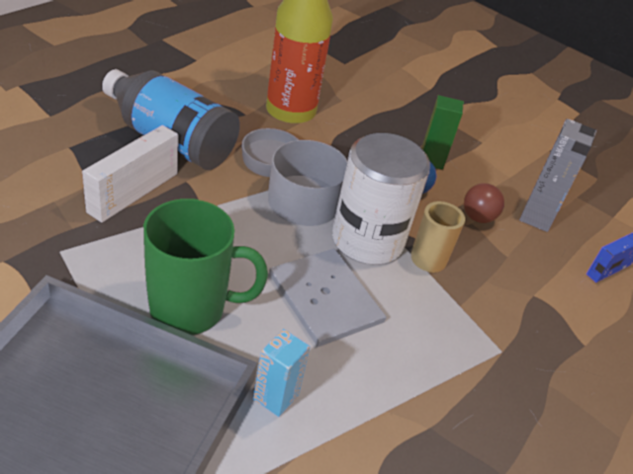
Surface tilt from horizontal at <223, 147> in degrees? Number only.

90

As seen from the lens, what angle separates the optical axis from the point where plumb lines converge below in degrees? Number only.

47

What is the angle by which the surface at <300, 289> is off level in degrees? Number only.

1

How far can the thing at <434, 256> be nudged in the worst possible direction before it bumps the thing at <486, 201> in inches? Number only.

2

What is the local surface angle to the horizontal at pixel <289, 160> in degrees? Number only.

90

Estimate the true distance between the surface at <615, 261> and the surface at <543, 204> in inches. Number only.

4

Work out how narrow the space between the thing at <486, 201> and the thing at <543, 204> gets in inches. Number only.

1

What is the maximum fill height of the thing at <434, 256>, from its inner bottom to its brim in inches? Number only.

2

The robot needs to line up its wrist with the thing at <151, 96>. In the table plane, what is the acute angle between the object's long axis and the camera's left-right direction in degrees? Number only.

34

